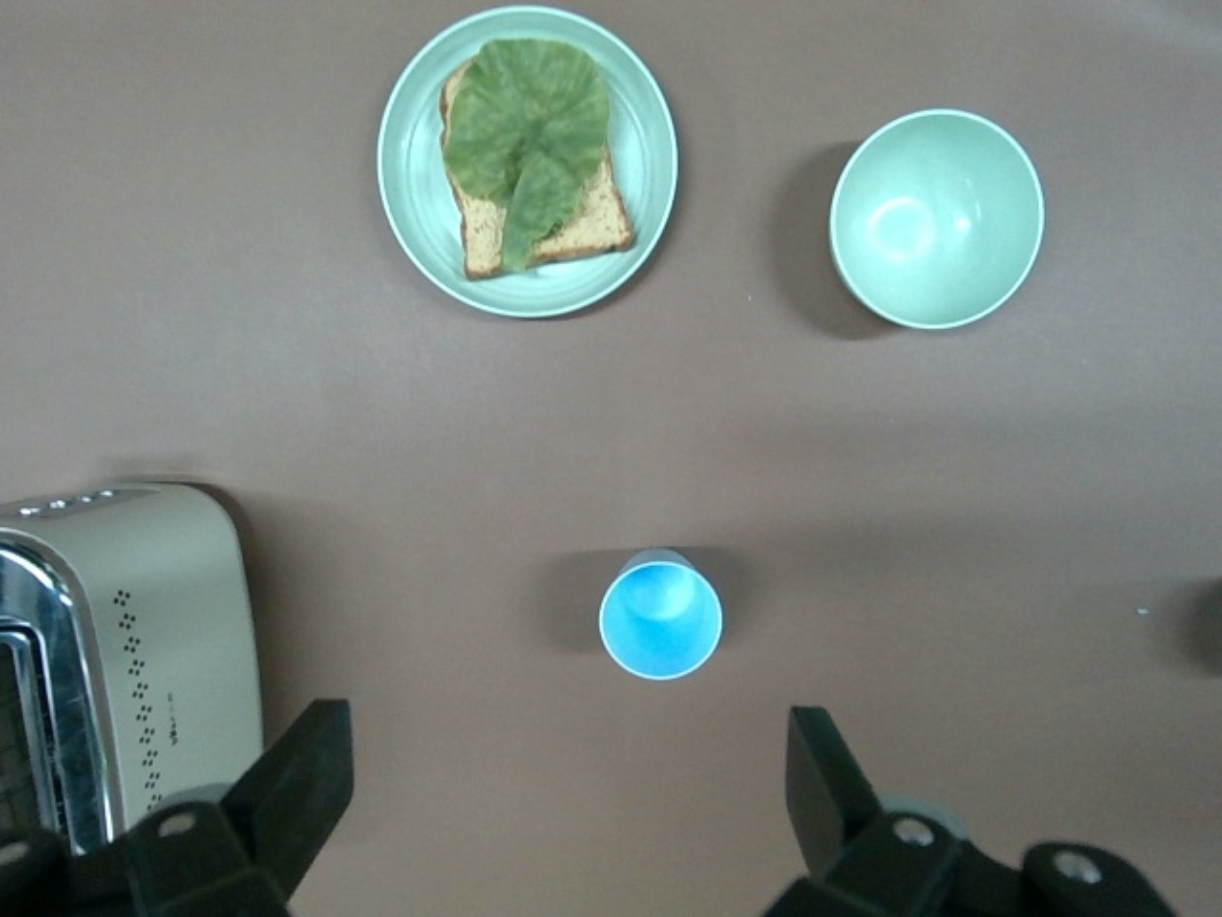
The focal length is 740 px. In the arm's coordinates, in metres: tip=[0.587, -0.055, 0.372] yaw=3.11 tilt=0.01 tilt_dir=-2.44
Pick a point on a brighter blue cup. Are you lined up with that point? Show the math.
Brighter blue cup: at (659, 619)
Where the gripper would land: (601, 509)
Error right in the image ≈ 0.041 m
Error up in the image ≈ -0.082 m
Image right, in the arm's axes = (cos(yaw), sin(yaw)) = (cos(3.11), sin(3.11)) = (-1.000, 0.032)
Image up, in the arm's axes = (-sin(yaw), cos(yaw)) = (-0.032, -1.000)
Move = error right · image right + error up · image up = 0.041 · (-1.000, 0.032) + (-0.082) · (-0.032, -1.000) = (-0.038, 0.083) m
New position = tip + move = (0.587, -0.055) + (-0.038, 0.083) = (0.549, 0.028) m
Length of the move = √((-0.038)² + 0.083²) = 0.091 m
Lined up (within 0.02 m)? 0.091 ≥ 0.02, so no
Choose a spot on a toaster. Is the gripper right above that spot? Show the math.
Toaster: at (128, 667)
Where the gripper would land: (601, 509)
Error right in the image ≈ -0.257 m
Error up in the image ≈ -0.060 m
Image right, in the arm's axes = (cos(yaw), sin(yaw)) = (cos(3.11), sin(3.11)) = (-1.000, 0.032)
Image up, in the arm's axes = (-sin(yaw), cos(yaw)) = (-0.032, -1.000)
Move = error right · image right + error up · image up = -0.257 · (-1.000, 0.032) + (-0.060) · (-0.032, -1.000) = (0.259, 0.052) m
New position = tip + move = (0.587, -0.055) + (0.259, 0.052) = (0.846, -0.003) m
Length of the move = √(0.259² + 0.052²) = 0.264 m
Lined up (within 0.02 m)? 0.264 ≥ 0.02, so no
